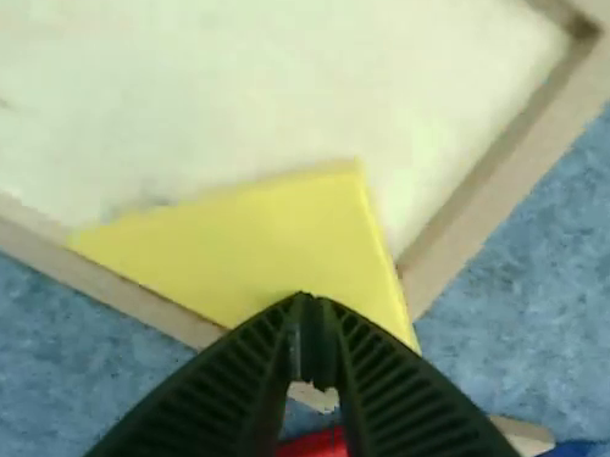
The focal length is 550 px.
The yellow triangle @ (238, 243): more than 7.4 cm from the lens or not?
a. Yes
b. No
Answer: a. Yes
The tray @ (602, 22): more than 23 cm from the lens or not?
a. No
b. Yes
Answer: a. No
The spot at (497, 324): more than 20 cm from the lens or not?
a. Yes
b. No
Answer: b. No
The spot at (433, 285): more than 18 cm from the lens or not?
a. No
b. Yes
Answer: a. No
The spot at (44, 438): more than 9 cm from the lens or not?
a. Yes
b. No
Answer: a. Yes
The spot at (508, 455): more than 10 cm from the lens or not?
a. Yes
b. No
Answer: b. No
